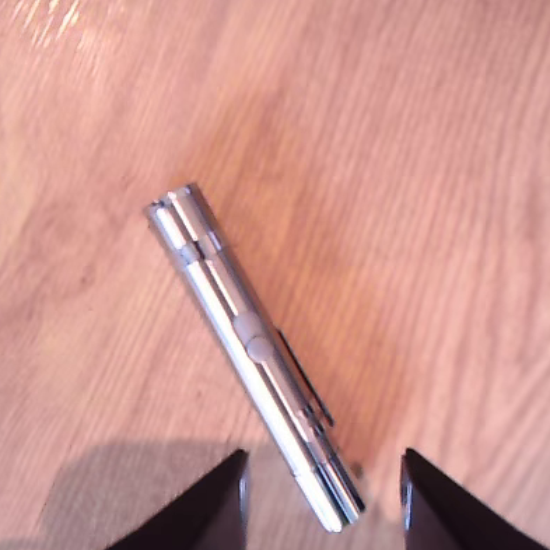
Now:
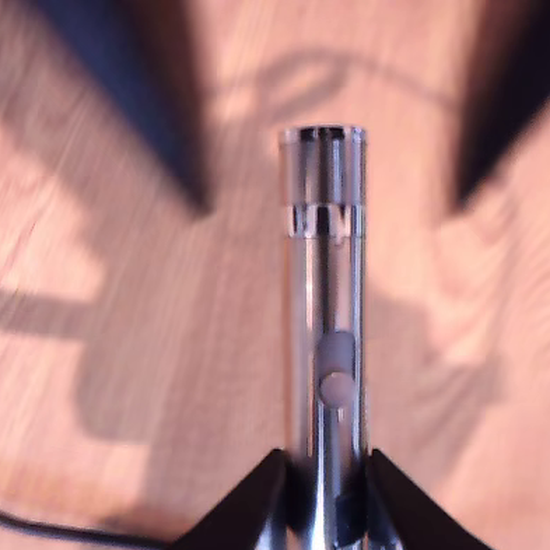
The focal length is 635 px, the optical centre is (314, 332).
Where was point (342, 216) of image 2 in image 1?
moved
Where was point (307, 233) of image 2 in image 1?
moved
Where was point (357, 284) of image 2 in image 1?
moved
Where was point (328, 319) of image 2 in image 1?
moved
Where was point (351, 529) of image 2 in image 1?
moved
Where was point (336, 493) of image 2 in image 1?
moved
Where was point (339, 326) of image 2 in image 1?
moved
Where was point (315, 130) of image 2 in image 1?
moved
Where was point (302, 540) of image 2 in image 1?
moved
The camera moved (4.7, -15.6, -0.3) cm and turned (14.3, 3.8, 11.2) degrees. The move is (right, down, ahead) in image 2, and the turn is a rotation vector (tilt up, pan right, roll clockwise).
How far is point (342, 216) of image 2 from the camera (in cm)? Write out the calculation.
In image 1: it moved, so can't triangulate
Depth: about 11.5 cm
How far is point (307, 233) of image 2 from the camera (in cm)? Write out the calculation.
In image 1: it moved, so can't triangulate
Depth: about 11.5 cm
